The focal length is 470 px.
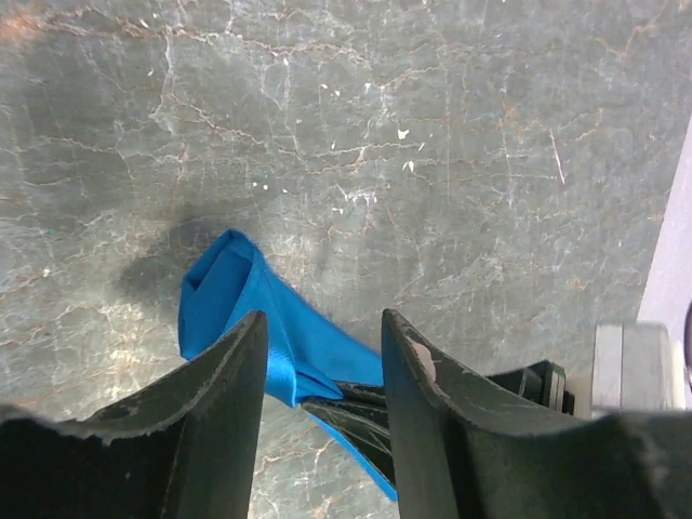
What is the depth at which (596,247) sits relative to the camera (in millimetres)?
592

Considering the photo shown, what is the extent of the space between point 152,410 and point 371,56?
285 millimetres

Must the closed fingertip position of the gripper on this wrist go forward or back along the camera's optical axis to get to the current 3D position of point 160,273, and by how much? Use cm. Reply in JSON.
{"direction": "forward", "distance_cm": 9.4}

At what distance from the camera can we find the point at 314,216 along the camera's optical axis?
301 mm

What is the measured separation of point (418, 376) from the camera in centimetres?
9.0

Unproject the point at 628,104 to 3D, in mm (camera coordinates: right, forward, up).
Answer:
(340, 572, 187)

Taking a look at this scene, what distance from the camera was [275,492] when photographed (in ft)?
1.070

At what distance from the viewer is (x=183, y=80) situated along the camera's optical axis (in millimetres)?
231

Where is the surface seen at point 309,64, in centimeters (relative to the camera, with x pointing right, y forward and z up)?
(-2.2, 27.7, 11.6)

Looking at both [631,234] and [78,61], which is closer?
[78,61]

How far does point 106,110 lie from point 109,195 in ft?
0.128

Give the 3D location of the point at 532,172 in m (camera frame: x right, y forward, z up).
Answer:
(0.181, 0.462, 0.085)

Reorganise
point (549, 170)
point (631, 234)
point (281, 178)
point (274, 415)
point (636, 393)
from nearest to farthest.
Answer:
point (636, 393)
point (281, 178)
point (274, 415)
point (549, 170)
point (631, 234)

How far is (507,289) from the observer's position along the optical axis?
1.558ft

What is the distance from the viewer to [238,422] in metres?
0.096

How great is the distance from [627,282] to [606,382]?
616 millimetres

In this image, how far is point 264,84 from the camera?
0.855 ft

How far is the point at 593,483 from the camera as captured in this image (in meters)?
0.036

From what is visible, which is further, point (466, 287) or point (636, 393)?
point (466, 287)

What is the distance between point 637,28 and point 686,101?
0.724 ft

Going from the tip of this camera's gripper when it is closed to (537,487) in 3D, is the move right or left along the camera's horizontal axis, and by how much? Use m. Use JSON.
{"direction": "right", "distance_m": 0.026}

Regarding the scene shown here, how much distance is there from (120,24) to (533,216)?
403 mm

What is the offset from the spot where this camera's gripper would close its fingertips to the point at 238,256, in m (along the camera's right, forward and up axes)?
(-0.048, 0.089, 0.020)

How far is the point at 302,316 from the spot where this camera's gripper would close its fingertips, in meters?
0.143

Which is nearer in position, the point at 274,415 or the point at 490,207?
the point at 274,415

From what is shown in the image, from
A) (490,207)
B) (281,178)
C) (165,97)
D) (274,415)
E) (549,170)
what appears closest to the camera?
(165,97)
